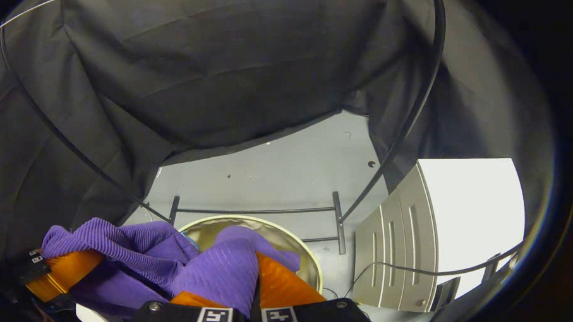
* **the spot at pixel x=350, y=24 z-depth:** 75.0 cm
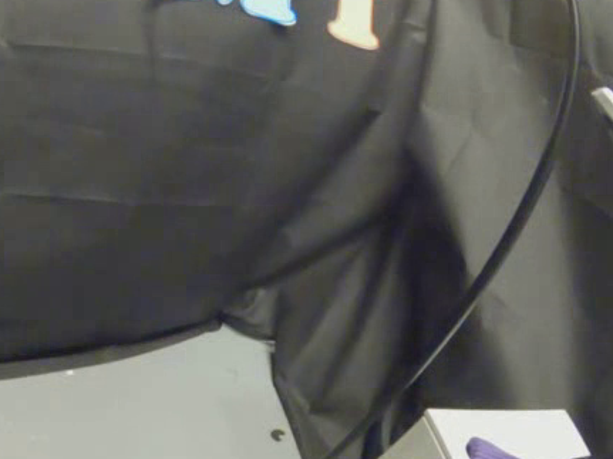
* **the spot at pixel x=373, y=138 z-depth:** 111.0 cm
